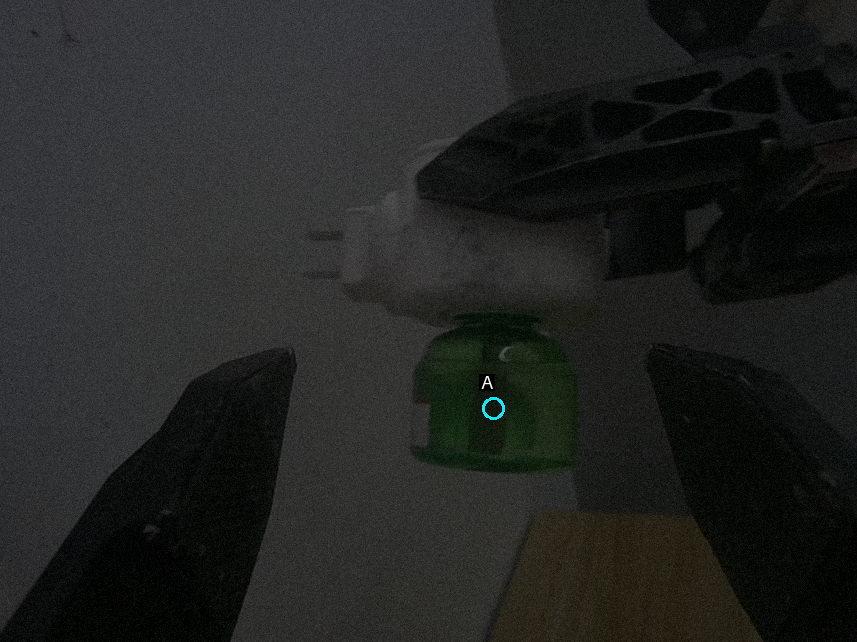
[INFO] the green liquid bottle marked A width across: 3.9 cm
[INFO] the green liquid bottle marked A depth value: 11.8 cm
